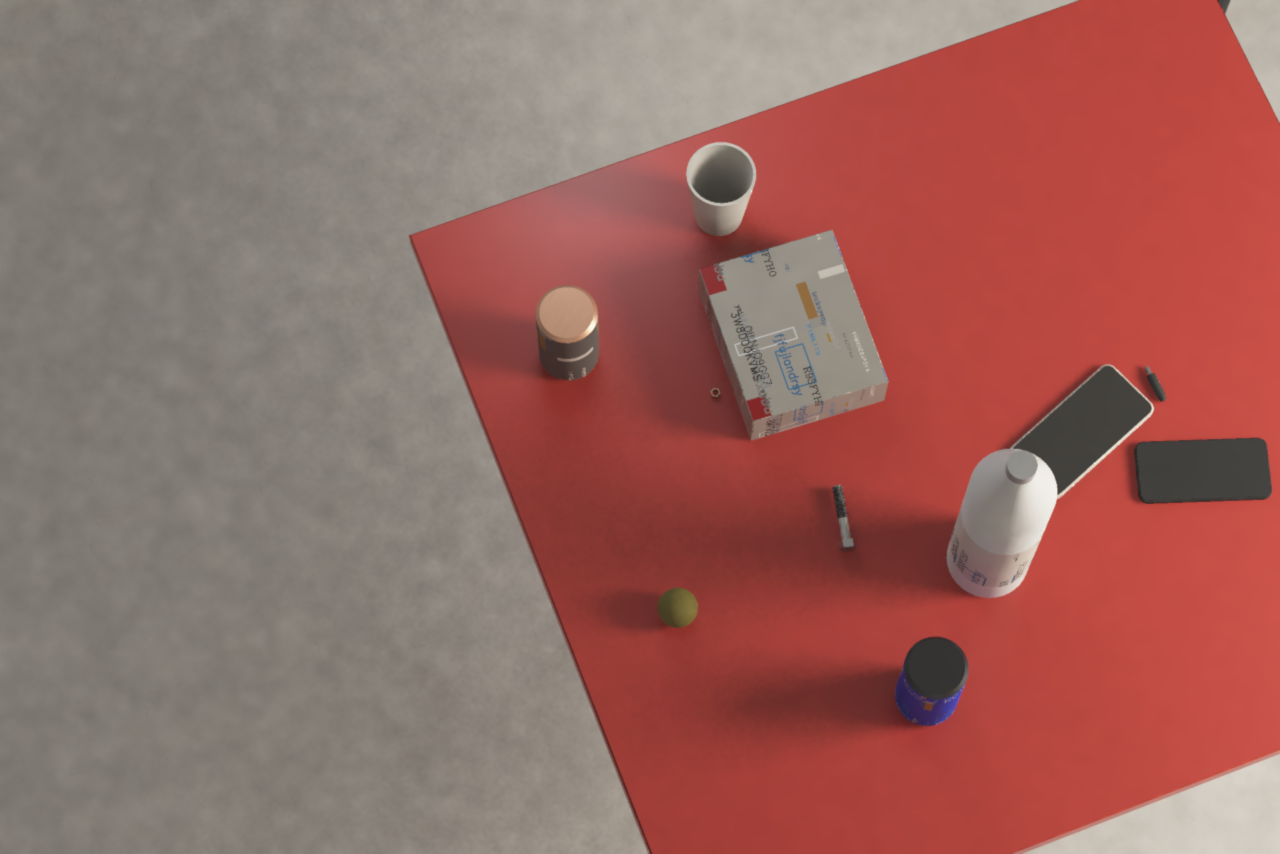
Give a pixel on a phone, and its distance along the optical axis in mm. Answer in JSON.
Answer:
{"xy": [1086, 426], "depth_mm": 3264}

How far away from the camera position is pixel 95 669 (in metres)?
4.11

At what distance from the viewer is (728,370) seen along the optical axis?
3276 millimetres

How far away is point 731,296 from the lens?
3.26 meters

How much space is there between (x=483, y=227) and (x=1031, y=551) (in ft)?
2.38

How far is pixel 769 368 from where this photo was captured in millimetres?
3230

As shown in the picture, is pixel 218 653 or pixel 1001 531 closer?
pixel 1001 531

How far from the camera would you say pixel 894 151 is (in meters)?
3.38

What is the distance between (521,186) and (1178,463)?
1.39 m

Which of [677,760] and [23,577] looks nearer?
[677,760]

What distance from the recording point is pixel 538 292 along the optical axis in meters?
3.33

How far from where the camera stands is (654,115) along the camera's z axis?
4385 millimetres

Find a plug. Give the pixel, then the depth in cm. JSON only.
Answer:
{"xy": [1155, 384], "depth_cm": 327.9}

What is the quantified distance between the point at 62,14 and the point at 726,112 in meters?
0.99

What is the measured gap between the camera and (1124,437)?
10.699 ft

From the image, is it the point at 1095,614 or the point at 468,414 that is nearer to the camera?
the point at 1095,614

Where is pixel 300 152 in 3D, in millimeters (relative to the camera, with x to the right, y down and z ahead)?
(-493, -399, 4365)

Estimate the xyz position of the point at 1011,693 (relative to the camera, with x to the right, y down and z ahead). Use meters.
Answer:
(0.393, 0.282, 3.173)

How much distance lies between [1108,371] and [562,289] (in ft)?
2.00
